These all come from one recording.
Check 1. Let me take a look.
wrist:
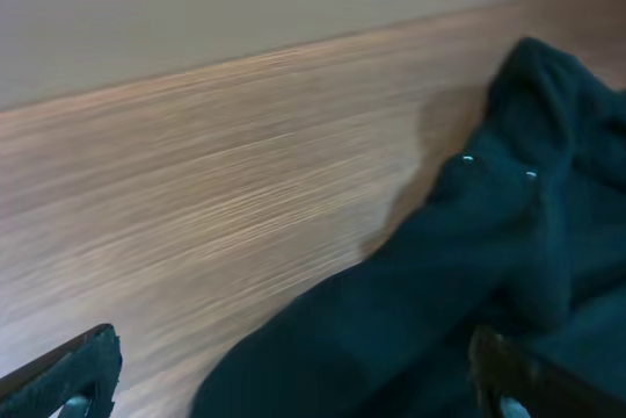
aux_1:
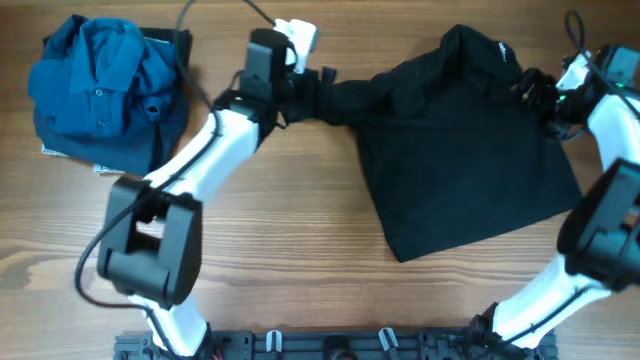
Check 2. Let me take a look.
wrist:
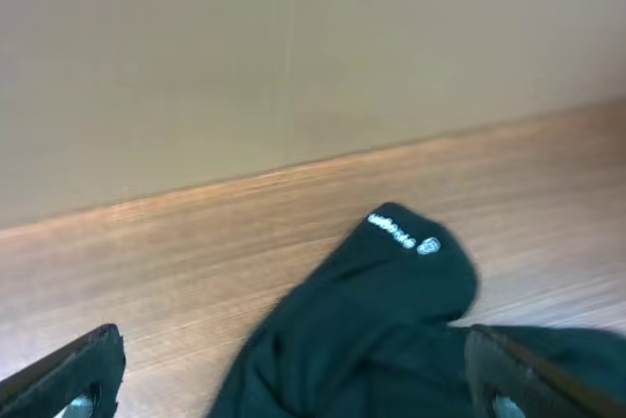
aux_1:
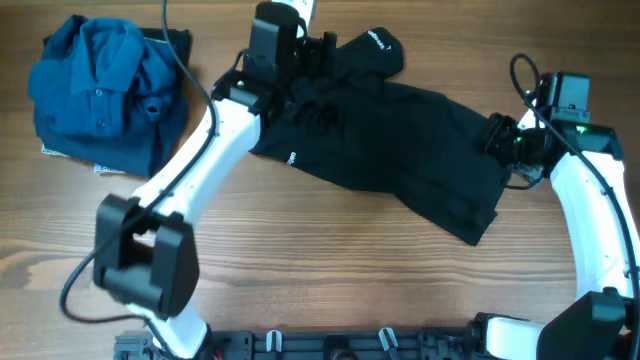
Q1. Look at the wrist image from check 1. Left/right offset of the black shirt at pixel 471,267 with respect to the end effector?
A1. right by 11.3 centimeters

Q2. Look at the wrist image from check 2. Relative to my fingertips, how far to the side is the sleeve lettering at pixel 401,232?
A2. right by 10.2 centimeters

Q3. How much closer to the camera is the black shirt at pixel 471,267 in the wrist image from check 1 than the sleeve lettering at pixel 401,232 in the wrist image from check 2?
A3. 12.6 centimeters

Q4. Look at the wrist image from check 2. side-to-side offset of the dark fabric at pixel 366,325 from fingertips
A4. right by 5.6 centimeters

